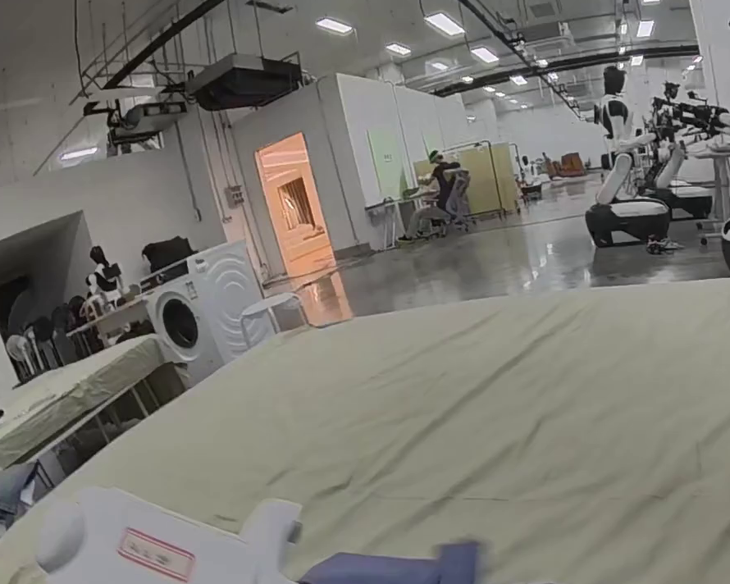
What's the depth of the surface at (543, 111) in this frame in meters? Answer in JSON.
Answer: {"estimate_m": 7.28}
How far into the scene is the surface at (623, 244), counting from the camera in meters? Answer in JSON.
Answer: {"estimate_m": 3.59}
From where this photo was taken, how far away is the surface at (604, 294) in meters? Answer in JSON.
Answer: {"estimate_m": 0.98}
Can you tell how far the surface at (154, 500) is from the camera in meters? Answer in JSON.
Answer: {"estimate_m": 0.69}
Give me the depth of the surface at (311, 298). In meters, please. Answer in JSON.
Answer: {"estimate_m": 5.78}
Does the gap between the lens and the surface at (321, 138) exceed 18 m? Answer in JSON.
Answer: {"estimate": false}
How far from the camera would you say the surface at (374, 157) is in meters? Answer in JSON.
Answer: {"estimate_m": 8.11}
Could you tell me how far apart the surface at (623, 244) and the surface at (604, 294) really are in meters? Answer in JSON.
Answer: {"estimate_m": 3.11}
